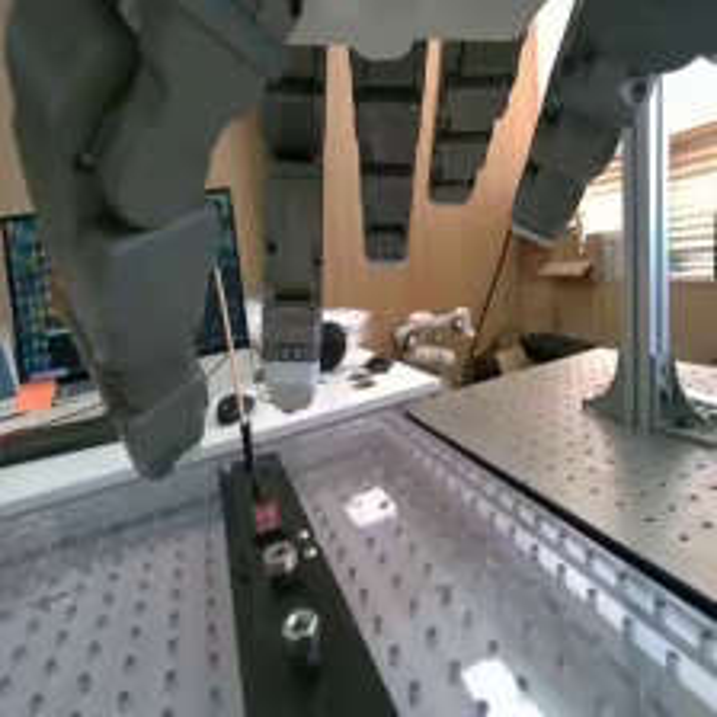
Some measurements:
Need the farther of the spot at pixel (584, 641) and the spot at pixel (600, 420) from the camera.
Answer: spot at pixel (600, 420)
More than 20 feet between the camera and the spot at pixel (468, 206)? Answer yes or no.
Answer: no
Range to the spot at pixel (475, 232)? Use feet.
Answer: 10.3
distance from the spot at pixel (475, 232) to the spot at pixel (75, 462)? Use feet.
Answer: 9.2
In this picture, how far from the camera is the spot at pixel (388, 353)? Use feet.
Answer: 9.5
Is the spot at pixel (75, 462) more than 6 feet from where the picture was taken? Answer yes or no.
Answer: no
